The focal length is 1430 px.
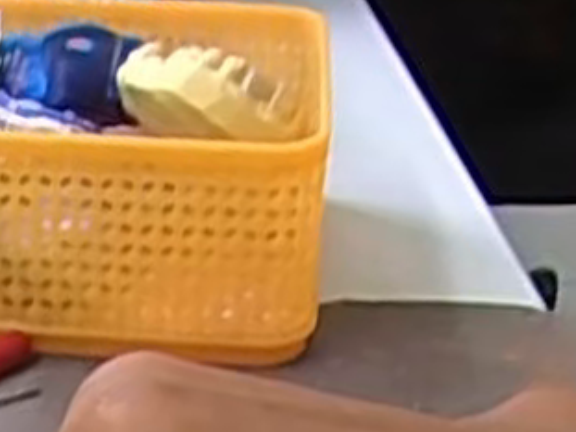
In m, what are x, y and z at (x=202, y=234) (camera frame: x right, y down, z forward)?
(-0.022, 0.005, 0.373)

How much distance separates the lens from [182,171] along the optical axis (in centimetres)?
36.6

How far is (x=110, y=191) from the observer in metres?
0.369

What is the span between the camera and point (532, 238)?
2048 millimetres

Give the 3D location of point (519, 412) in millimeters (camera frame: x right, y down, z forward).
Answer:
(37, 32, 235)

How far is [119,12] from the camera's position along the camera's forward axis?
0.476 metres

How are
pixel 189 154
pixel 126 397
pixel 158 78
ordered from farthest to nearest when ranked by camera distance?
pixel 158 78 → pixel 189 154 → pixel 126 397

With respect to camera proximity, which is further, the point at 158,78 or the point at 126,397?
the point at 158,78

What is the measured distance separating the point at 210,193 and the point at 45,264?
49 mm

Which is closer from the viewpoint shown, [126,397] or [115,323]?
[126,397]

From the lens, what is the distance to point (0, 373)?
14.67 inches

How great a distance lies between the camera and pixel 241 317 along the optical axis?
384 mm

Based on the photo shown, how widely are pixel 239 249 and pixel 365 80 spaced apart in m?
0.240

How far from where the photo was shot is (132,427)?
174mm

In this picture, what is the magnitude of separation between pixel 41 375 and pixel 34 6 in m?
0.155

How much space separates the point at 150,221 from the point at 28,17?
0.458 feet

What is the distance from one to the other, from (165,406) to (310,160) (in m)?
0.199

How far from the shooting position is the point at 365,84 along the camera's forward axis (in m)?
0.601

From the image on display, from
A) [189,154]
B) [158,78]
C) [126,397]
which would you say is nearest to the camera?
[126,397]

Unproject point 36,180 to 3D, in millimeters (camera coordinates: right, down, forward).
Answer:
(-65, -9, 368)

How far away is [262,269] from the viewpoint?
37.7 centimetres
